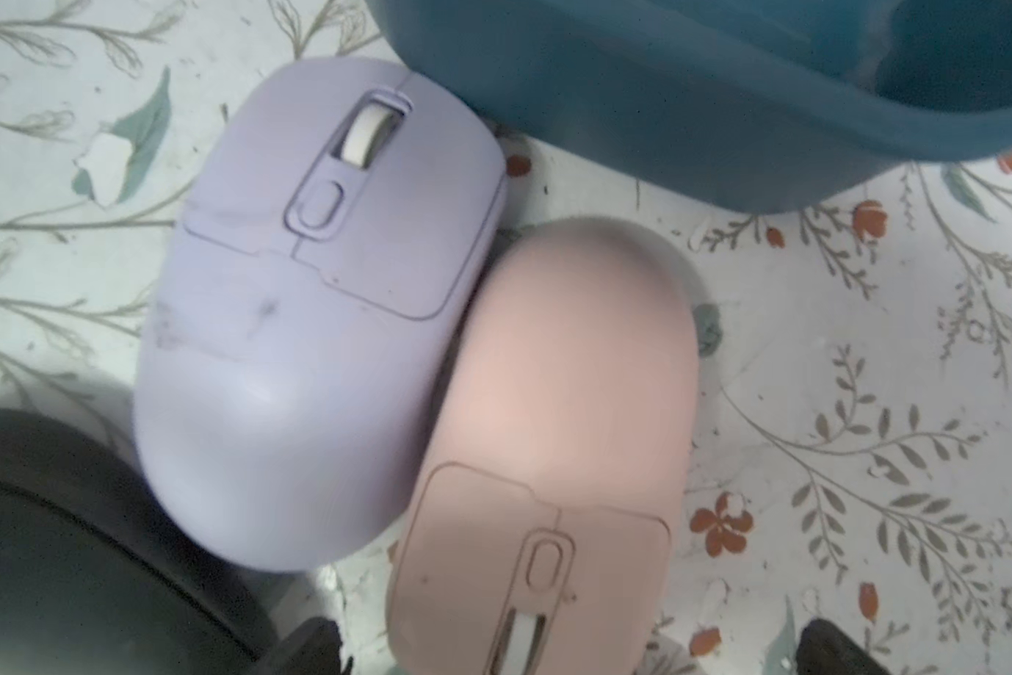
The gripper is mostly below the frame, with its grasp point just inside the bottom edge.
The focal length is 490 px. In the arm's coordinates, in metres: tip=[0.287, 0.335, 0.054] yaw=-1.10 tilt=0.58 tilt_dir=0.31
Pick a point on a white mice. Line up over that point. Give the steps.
White mice: pixel (338, 219)
Spot straight below the gripper: (569, 639)
Error right in the image ≈ -0.048 m
Error up in the image ≈ 0.078 m
Image right, in the arm's axes = (cos(yaw), sin(yaw)) = (cos(-1.10), sin(-1.10)) = (0.454, -0.891)
Image up, in the arm's axes = (-sin(yaw), cos(yaw)) = (0.891, 0.454)
Move = error right × image right + error up × image up = -0.048 × (0.454, -0.891) + 0.078 × (0.891, 0.454) = (0.048, 0.078) m
New position = tip + move = (0.287, 0.335) + (0.048, 0.078) = (0.335, 0.413) m
Length of the move = √(0.048² + 0.078²) = 0.092 m
Lined up to begin with (within 0.02 m)? 0.092 ≥ 0.02, so no
